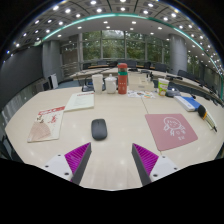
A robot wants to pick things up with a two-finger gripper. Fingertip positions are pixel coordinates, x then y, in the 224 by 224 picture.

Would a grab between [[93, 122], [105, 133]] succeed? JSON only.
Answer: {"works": false, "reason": "finger_hits_object"}

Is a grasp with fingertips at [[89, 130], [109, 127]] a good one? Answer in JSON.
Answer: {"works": true}

